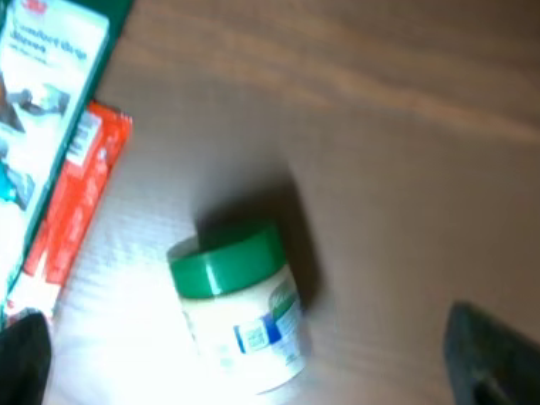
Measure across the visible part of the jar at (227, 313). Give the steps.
Real size ≈ 6.4 cm
Endpoints: (188, 327), (297, 291)
Apparent size = sqrt((297 - 188)^2 + (327 - 291)^2) = 115 px
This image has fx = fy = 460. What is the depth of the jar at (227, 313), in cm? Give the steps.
Distance = focal length * real size / apparent size = 460 * 6.4 / 115 = 25.6 cm
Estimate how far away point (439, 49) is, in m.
0.280
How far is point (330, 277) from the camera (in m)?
0.303
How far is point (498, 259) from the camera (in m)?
0.292
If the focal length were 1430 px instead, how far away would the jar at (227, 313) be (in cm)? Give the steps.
Distance = focal length * real size / apparent size = 1430 * 6.4 / 115 = 79.6 cm
